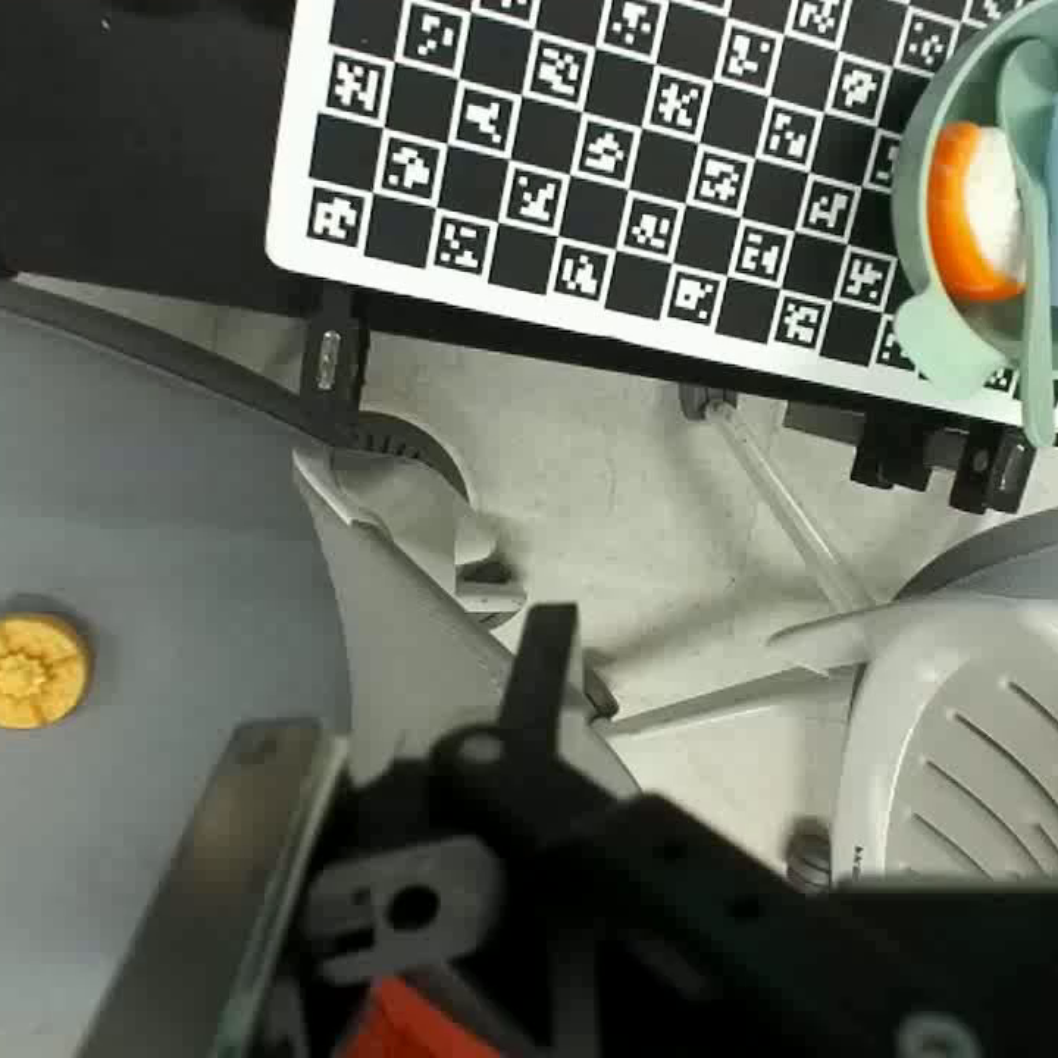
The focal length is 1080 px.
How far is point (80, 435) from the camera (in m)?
0.677
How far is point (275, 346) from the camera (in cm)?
109.4
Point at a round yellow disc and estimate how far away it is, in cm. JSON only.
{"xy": [24, 656], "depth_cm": 67.7}
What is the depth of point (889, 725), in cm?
69.9
